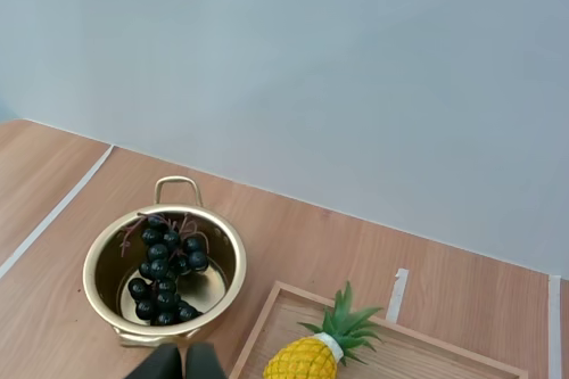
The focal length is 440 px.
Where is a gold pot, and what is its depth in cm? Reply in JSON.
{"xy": [211, 290], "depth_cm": 49.6}
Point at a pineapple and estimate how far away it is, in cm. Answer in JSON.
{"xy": [298, 376], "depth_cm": 38.0}
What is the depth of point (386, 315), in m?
0.488
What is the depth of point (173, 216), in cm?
49.4
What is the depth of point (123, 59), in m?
0.542
